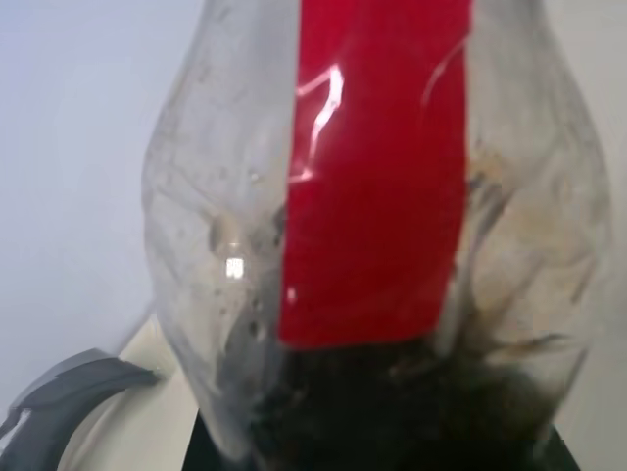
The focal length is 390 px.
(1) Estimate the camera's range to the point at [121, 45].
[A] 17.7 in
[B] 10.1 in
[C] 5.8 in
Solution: A
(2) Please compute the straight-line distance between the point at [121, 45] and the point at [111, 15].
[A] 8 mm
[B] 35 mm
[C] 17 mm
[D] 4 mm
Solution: B
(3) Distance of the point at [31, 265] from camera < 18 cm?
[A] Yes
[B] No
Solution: B
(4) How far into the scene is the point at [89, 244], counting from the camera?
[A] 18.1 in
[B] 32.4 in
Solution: A
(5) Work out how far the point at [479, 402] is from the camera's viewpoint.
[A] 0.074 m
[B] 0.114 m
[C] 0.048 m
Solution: A
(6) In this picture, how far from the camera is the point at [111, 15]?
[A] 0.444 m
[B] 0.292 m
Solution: A
